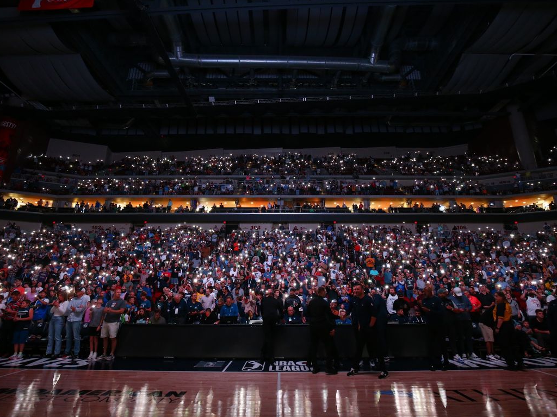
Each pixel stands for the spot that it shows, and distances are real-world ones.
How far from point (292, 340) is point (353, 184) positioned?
22.6 meters

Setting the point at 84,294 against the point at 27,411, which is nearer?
the point at 27,411

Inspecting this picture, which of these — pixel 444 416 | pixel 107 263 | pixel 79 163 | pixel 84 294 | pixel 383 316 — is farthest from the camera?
pixel 79 163

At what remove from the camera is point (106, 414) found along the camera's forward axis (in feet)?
11.9

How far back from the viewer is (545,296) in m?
8.62

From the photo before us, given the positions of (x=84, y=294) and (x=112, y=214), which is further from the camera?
(x=112, y=214)

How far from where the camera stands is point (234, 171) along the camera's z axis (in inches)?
1165

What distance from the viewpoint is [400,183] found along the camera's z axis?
94.4ft

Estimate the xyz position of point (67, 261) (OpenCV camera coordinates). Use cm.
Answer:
(-1186, 301, 1557)

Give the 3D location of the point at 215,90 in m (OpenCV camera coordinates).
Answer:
(-5.55, -10.37, 24.49)

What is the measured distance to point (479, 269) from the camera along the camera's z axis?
1310 cm

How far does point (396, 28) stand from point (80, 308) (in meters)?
25.4

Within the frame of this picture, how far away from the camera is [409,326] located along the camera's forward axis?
6.69 meters

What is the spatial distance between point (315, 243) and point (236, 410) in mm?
14441

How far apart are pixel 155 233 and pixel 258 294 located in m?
14.7

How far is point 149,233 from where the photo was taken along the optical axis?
20696mm

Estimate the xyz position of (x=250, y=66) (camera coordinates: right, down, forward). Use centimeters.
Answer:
(-225, -1134, 2218)

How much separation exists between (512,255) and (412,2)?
15179 millimetres

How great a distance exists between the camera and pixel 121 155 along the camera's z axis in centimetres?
3311

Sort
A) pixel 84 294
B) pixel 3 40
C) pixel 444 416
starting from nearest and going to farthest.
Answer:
pixel 444 416 → pixel 84 294 → pixel 3 40

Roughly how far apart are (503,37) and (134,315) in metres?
27.8

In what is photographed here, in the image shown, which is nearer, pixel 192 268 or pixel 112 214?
pixel 192 268

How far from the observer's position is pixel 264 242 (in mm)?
17643
